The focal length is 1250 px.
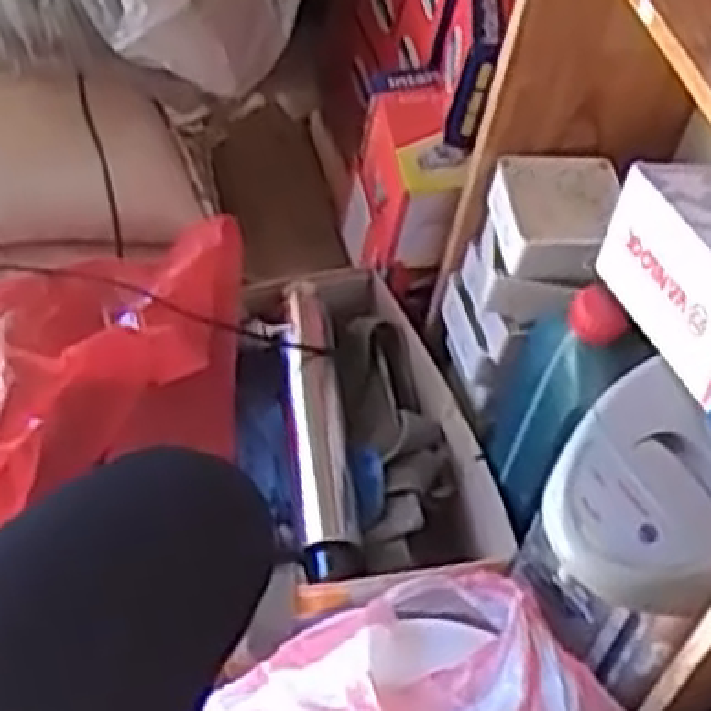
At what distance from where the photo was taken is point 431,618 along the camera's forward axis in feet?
3.35

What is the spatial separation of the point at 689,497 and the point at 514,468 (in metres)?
0.29

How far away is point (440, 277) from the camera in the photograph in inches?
51.02

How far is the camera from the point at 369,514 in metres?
1.24

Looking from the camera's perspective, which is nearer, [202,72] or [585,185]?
[585,185]

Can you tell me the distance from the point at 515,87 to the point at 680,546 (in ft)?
1.50

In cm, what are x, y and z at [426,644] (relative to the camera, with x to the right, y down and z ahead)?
(5.4, 22.4, 99.2)

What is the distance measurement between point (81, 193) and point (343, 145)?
430 mm

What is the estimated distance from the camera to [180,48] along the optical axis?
1.34m

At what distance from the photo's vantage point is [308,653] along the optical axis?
989mm

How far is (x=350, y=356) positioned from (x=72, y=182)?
361 mm

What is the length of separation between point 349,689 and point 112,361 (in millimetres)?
408

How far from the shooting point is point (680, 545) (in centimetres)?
86.4

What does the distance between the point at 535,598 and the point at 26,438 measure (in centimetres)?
45.8

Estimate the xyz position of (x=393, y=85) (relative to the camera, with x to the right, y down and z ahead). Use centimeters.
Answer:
(3.9, -28.6, 130.9)

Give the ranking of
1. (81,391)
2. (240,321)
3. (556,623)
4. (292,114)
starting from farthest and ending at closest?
(292,114) → (240,321) → (81,391) → (556,623)

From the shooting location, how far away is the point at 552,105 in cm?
114.2

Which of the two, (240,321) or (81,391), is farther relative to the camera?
(240,321)

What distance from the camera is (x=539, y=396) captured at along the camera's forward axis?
3.643ft

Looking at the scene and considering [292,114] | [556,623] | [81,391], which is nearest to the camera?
[556,623]

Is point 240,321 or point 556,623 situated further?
point 240,321

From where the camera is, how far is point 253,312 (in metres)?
1.31

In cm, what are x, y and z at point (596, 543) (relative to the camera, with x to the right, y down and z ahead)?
(16.6, 13.0, 88.7)
